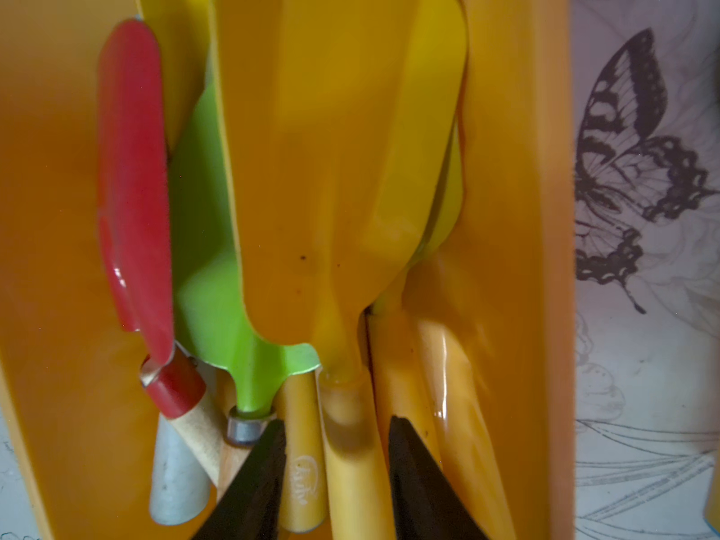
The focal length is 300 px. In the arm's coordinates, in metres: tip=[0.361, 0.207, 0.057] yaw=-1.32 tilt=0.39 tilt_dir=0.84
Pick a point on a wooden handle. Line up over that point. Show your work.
Wooden handle: at (301, 509)
Spot straight below the gripper: (340, 438)
Offset right in the image: about -0.021 m
Offset up in the image: about -0.049 m
Image right, in the arm's axes = (cos(yaw), sin(yaw)) = (cos(-1.32), sin(-1.32)) = (0.248, -0.969)
Image up, in the arm's axes = (-sin(yaw), cos(yaw)) = (0.969, 0.248)
Move = offset right * image right + offset up * image up = -0.021 * (0.248, -0.969) + (-0.049) * (0.969, 0.248) = (-0.053, 0.008) m
Goal = tip + move = (0.361, 0.207) + (-0.053, 0.008) = (0.308, 0.215) m
Distance to move = sqrt((-0.053)^2 + 0.008^2) = 0.054 m
Lined up before moving (within 0.02 m)? 0.054 >= 0.02, so no
